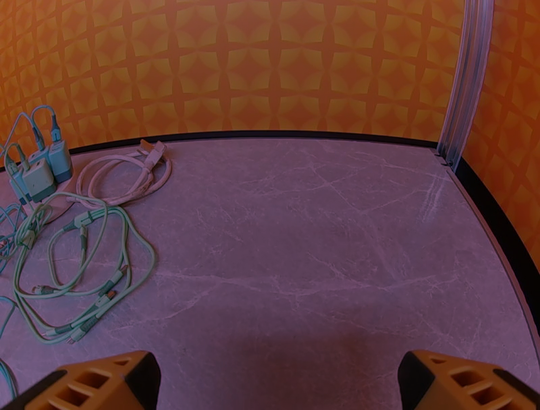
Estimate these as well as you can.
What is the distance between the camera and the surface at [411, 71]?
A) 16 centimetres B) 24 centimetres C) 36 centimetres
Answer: C
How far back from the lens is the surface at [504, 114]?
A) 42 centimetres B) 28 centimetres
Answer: B
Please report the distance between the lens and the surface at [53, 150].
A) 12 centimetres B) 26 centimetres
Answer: B
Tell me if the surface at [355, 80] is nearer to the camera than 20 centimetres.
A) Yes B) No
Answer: B
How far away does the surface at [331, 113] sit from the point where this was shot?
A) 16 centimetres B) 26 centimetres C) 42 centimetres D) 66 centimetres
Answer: C
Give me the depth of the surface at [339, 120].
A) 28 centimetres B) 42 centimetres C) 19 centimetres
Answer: B
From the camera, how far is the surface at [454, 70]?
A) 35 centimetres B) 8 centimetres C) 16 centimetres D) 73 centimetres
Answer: A
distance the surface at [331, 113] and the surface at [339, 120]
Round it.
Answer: 2 centimetres
